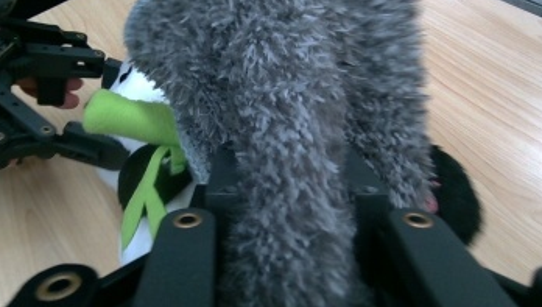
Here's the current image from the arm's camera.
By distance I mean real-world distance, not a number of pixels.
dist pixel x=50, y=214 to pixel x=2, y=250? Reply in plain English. It's about 4.0 centimeters.
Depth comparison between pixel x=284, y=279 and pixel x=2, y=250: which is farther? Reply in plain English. Pixel x=2, y=250, by depth.
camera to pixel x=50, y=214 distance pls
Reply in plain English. Its depth is about 25.5 centimeters.
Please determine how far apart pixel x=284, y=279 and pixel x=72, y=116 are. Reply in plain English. Straight line: 31.1 centimeters.
